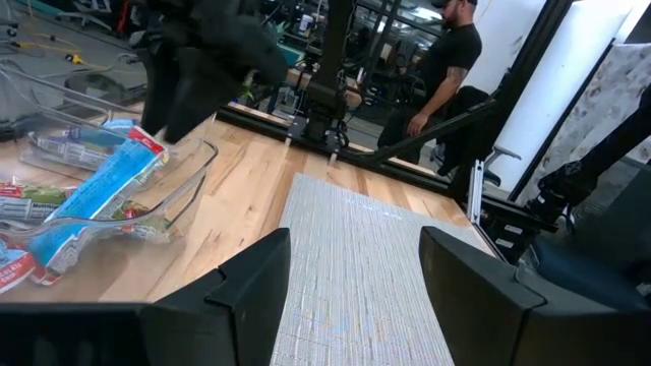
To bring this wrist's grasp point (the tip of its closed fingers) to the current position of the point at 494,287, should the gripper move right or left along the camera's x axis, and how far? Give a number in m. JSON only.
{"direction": "right", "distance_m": 0.023}

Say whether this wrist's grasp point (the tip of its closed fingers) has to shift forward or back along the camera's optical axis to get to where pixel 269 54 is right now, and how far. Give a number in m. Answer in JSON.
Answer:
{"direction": "forward", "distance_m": 0.157}

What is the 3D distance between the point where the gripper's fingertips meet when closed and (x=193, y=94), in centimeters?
20.5

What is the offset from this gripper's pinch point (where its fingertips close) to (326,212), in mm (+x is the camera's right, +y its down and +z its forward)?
(-13, 23, 398)

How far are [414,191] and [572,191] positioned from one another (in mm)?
381

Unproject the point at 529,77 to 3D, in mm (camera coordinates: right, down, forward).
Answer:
(416, -223, 674)

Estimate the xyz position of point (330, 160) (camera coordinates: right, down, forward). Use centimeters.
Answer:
(0.5, -5.6, 72.6)

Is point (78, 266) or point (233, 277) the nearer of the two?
point (233, 277)

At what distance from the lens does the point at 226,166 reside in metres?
0.537

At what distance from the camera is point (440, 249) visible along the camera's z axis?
89mm

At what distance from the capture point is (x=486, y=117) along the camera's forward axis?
2.372 ft

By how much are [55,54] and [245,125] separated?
376.0 centimetres

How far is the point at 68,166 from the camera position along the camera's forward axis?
1.271 ft

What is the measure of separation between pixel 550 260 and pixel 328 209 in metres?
1.442

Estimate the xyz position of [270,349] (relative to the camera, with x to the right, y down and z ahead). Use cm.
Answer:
(-1.5, 4.2, 8.4)

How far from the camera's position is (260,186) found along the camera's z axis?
0.514 m

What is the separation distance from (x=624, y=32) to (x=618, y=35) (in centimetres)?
3.1

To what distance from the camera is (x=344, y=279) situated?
38.0 centimetres

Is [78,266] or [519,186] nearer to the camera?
[78,266]

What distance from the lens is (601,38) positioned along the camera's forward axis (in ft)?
8.376

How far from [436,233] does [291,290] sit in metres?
0.264

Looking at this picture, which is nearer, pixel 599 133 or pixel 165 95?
pixel 165 95

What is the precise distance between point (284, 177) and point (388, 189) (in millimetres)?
232

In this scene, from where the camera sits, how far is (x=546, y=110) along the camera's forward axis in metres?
2.945

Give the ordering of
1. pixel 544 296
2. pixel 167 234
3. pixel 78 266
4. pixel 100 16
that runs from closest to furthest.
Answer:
pixel 544 296 → pixel 78 266 → pixel 167 234 → pixel 100 16

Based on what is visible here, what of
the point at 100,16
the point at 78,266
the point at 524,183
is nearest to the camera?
the point at 78,266

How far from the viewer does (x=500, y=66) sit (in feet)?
12.112
